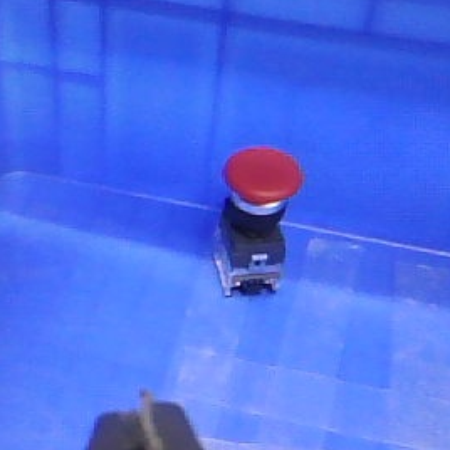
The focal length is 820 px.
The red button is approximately 1.4 in in width.
